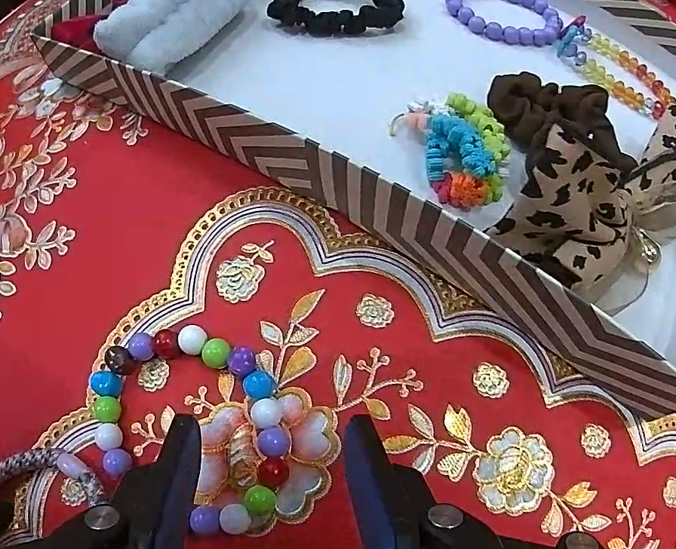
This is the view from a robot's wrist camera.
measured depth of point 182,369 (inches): 5.7
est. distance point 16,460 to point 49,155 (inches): 5.7
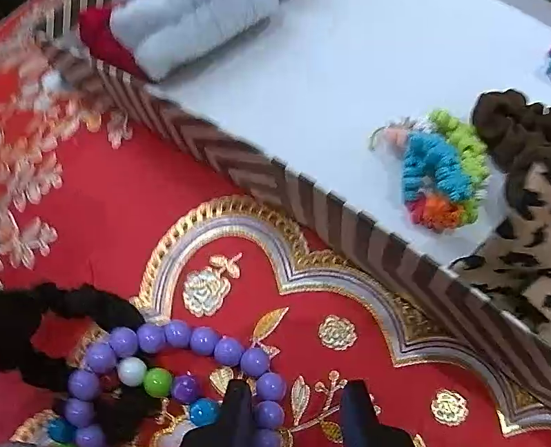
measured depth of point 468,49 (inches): 7.9
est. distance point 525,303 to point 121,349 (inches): 4.7
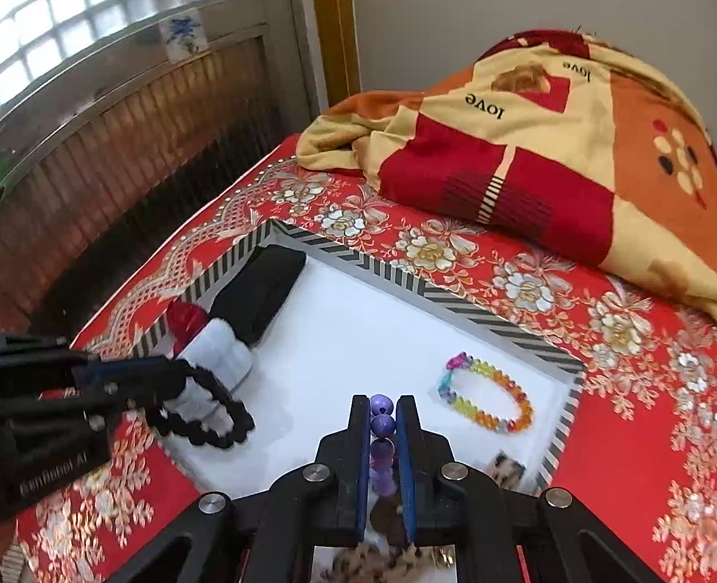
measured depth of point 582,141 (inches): 12.6
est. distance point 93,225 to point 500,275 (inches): 21.7
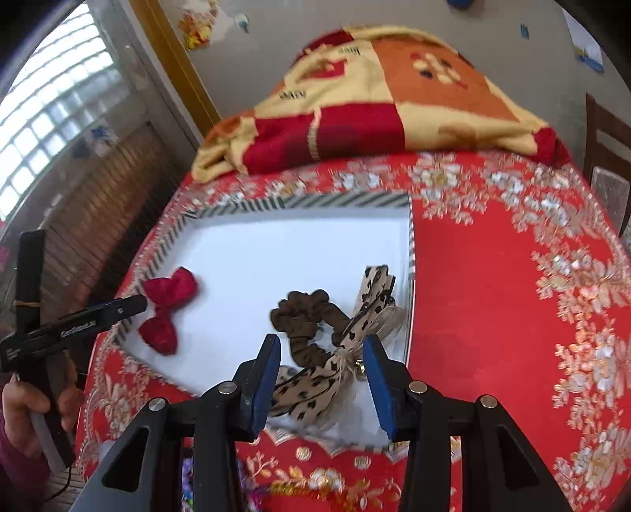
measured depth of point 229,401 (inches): 2.7
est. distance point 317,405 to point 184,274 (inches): 8.8
